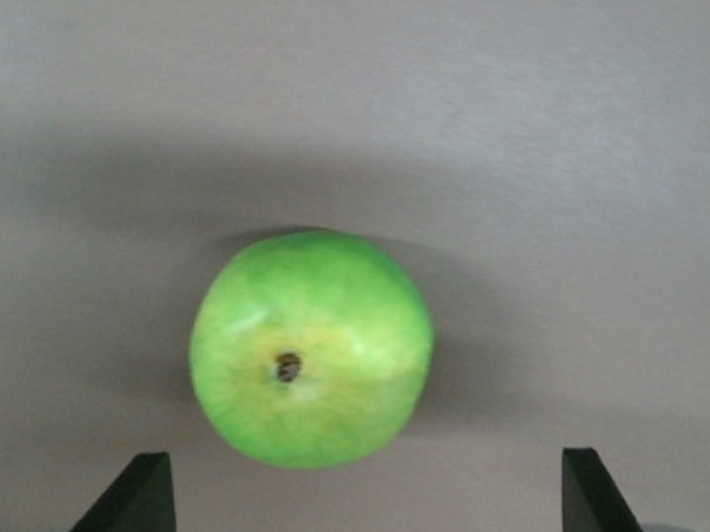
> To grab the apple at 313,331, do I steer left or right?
left
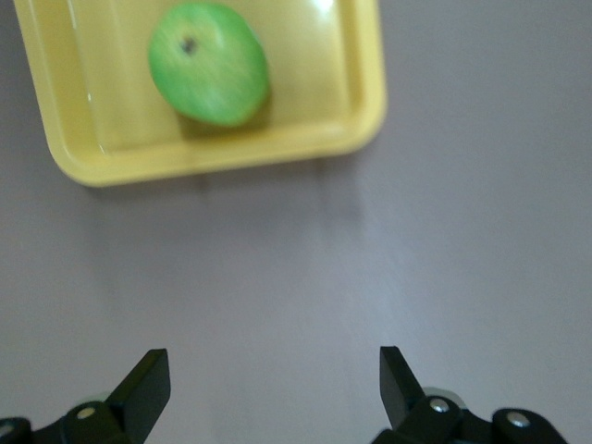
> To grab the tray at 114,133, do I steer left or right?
left
